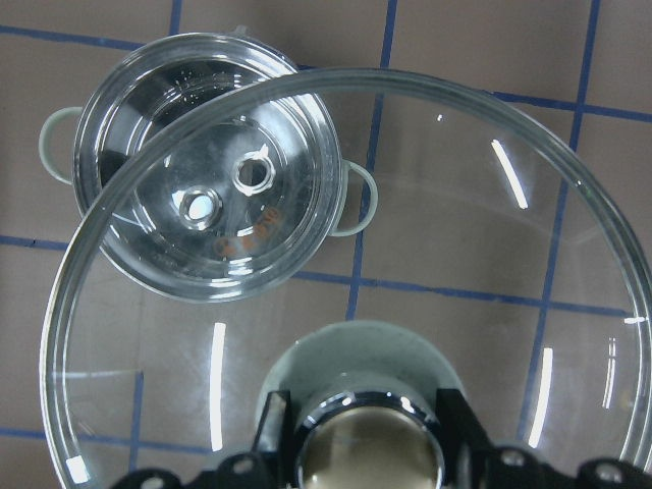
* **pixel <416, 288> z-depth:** 23 inches.
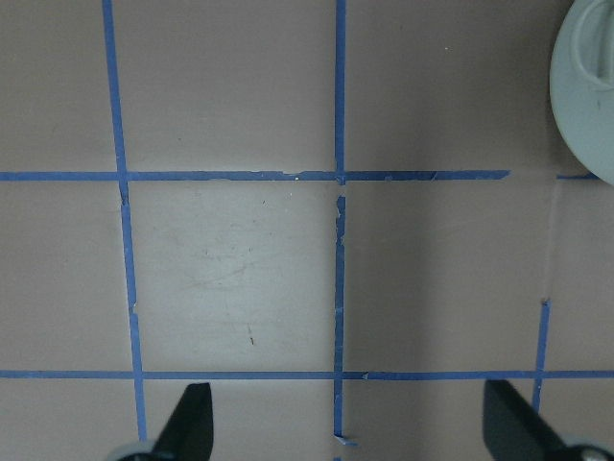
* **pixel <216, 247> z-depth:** 20 inches.
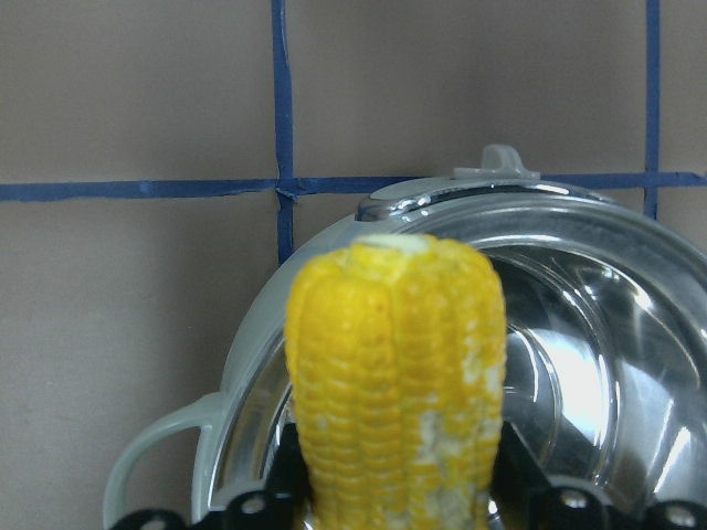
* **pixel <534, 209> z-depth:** 7 inches.
